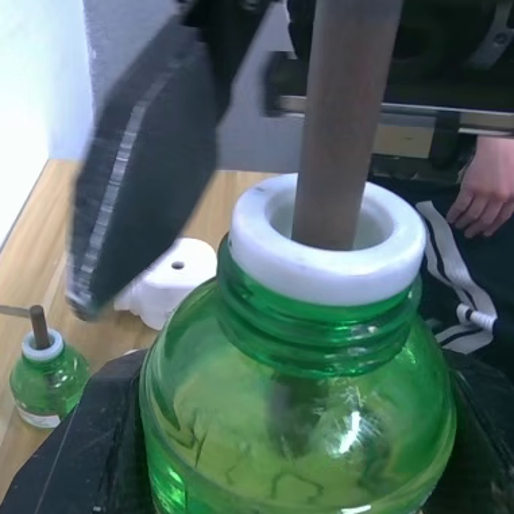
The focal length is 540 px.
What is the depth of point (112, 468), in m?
0.062
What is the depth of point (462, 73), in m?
0.108
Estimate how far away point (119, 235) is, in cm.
7.0
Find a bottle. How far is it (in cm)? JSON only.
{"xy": [296, 395], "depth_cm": 6.1}
